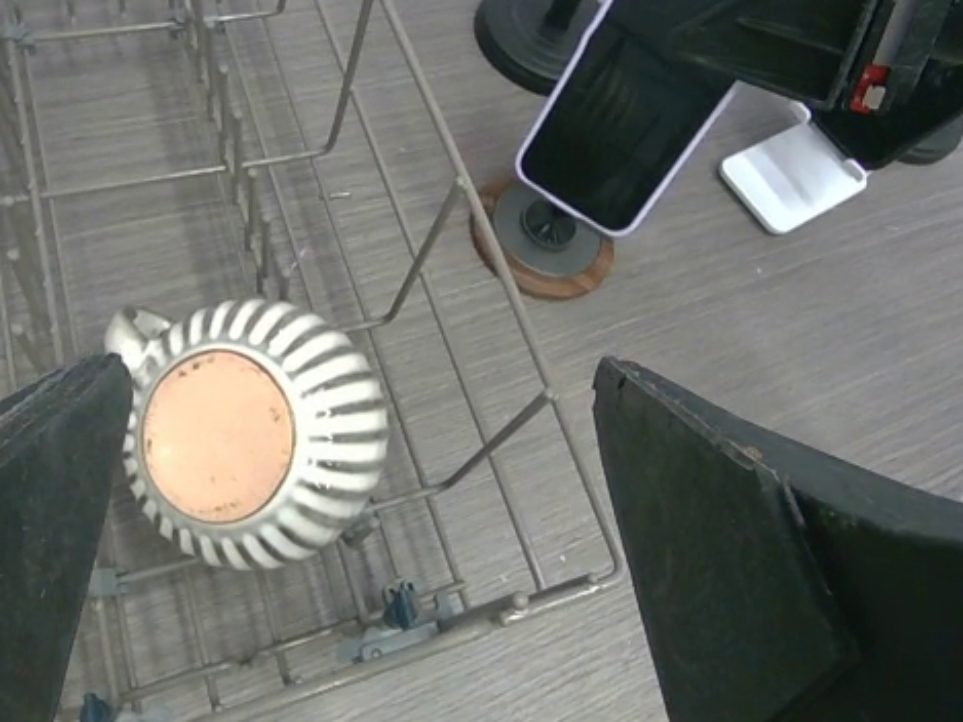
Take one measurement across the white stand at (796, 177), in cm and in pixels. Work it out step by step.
Actual span: about 6.6 cm
Edges: (766, 140), (824, 212)
Span in pixels = sqrt((824 - 766)^2 + (212 - 140)^2) = 92 px
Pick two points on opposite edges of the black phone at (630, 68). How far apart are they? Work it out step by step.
Actual span: about 7.3 cm
Edges: (583, 40), (713, 119)
Span in pixels = sqrt((713 - 583)^2 + (119 - 40)^2) = 152 px
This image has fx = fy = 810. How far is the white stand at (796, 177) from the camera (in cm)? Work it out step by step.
Distance from the camera = focal length * actual span / span in pixels = 810 * 6.6 / 92 = 58.1 cm
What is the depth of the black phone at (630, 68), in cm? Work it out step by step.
Distance from the camera = focal length * actual span / span in pixels = 810 * 7.3 / 152 = 38.9 cm
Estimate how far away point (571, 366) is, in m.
0.465
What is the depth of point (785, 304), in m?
0.520
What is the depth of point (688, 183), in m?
0.554
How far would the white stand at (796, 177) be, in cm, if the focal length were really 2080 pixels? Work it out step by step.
Distance from the camera = focal length * actual span / span in pixels = 2080 * 6.6 / 92 = 149.2 cm
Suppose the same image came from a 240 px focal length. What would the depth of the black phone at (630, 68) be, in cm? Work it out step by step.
Distance from the camera = focal length * actual span / span in pixels = 240 * 7.3 / 152 = 11.5 cm
